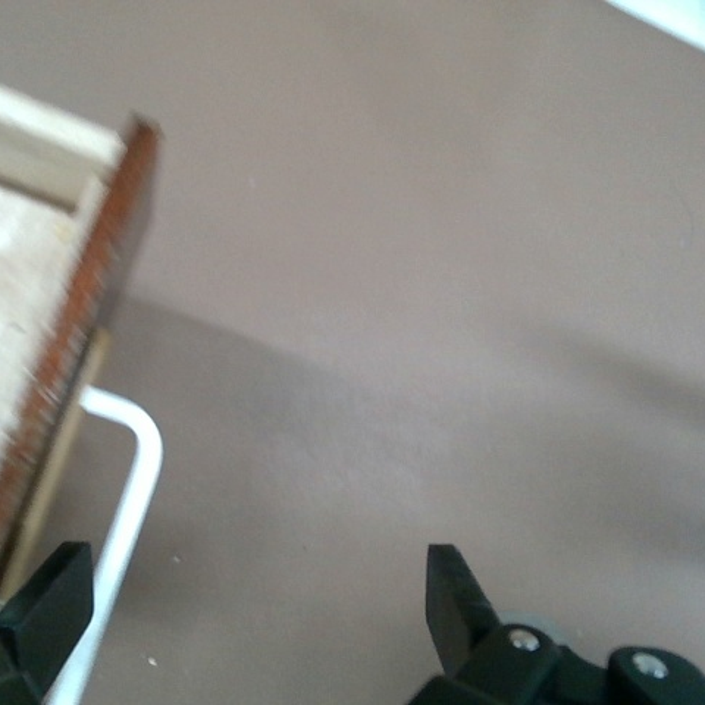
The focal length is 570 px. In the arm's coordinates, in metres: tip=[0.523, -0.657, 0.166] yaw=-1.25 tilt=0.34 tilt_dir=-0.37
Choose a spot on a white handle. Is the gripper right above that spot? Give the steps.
White handle: at (129, 483)
Spot straight below the gripper: (213, 516)
Offset right in the picture ~ -0.048 m
Offset up in the picture ~ 0.020 m
Picture right, in the arm's axes = (cos(yaw), sin(yaw)) = (cos(-1.25), sin(-1.25)) = (0.315, -0.949)
Picture up, in the arm's axes = (-sin(yaw), cos(yaw)) = (0.949, 0.315)
Move = offset right * picture right + offset up * picture up = -0.048 * (0.315, -0.949) + 0.020 * (0.949, 0.315) = (0.004, 0.052) m
Goal = tip + move = (0.523, -0.657) + (0.004, 0.052) = (0.527, -0.605) m
Distance to move = sqrt(0.004**2 + 0.052**2) = 0.052 m
Lined up (within 0.02 m)? 0.052 >= 0.02, so no
